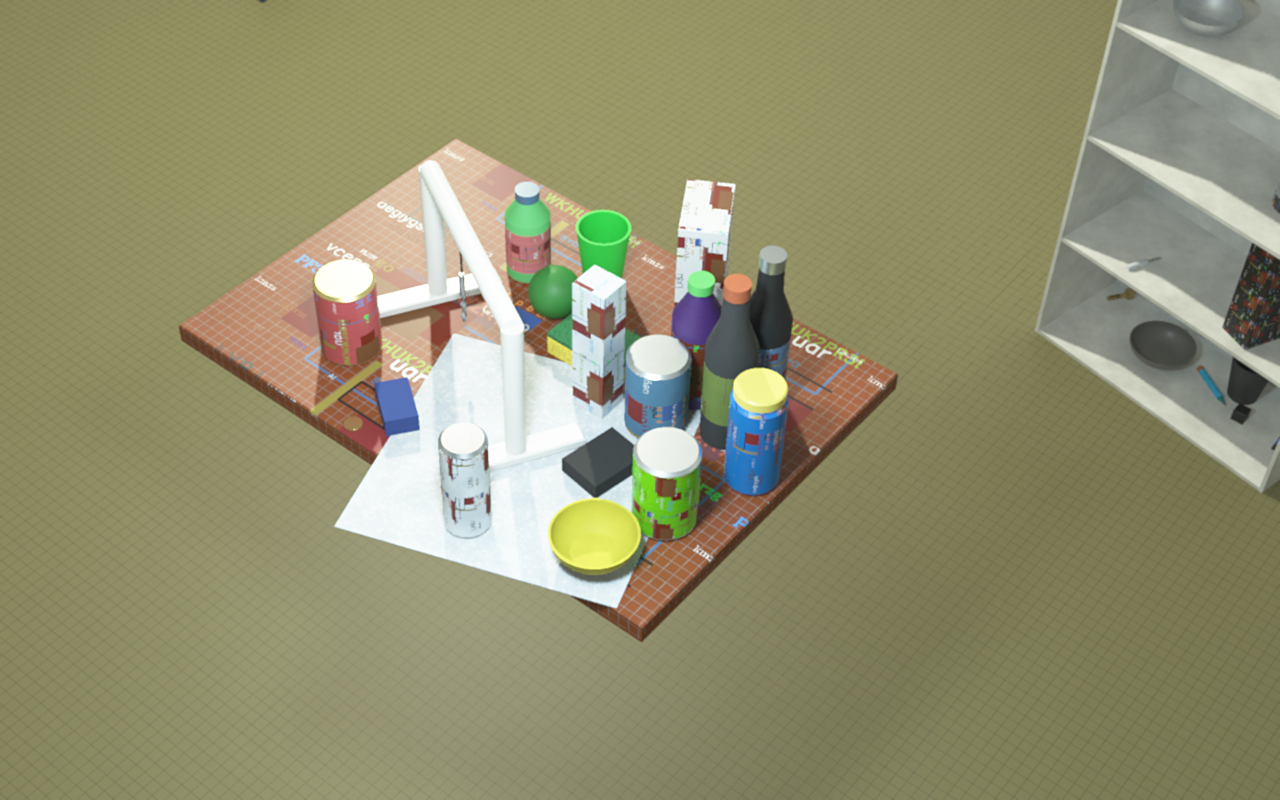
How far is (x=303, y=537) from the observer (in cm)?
306.5

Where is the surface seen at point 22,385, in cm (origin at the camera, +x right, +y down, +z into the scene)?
(-115.5, -2.7, 330.7)

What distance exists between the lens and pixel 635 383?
199.0 cm

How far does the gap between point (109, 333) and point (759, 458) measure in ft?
6.154

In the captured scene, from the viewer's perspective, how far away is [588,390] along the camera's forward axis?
6.750ft

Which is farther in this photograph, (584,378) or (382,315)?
(382,315)

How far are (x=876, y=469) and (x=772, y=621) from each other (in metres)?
0.408

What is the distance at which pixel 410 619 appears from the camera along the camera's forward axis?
2.945 meters

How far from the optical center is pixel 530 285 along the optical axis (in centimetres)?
217.0

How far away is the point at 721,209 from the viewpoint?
2.081 metres

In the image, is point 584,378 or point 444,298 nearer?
point 584,378

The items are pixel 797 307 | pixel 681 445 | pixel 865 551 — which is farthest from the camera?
pixel 797 307

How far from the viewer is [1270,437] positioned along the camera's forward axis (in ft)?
10.792

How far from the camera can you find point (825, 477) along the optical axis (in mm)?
3198

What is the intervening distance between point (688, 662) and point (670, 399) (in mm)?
1000

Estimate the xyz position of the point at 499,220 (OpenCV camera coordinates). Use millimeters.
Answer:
(-185, -237, 2330)

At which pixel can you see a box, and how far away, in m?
[705,234], 2.054 m

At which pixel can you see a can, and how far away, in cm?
(656, 384), 197.7 cm

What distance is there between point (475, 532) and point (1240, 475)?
71.41 inches
